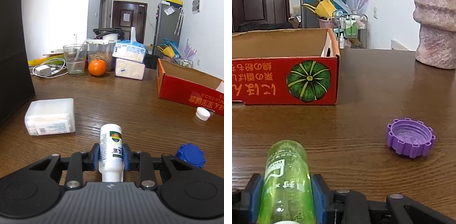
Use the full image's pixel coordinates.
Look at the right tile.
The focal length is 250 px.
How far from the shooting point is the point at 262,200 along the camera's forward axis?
108 millimetres

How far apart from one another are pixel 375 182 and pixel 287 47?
38.8 cm

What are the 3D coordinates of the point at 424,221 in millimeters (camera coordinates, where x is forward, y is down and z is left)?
(80, 38, -31)

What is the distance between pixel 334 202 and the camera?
0.098 m

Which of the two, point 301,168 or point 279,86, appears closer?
point 301,168

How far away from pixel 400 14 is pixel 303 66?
124.6 cm

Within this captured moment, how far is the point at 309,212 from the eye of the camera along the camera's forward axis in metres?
0.107

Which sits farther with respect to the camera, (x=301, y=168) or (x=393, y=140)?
(x=393, y=140)

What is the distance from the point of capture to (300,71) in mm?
313

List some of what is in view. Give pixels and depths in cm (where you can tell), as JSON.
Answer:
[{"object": "clear green bottle", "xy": [287, 190]}, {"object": "open red cardboard box", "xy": [237, 85], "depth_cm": 31.3}, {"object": "vase", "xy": [440, 22], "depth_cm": 48.3}, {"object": "purple cap", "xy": [410, 137], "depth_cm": 26.3}]

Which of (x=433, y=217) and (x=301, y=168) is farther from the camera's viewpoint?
(x=301, y=168)

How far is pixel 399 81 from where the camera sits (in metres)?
0.443

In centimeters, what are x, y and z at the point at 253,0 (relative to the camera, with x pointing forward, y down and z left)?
(409.3, -214.6, 160.1)

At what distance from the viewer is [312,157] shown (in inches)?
9.59

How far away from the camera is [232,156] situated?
233 millimetres

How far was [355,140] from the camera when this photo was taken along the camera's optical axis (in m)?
0.275

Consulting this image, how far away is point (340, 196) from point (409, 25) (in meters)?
1.332

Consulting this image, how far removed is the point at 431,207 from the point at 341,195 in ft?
0.442
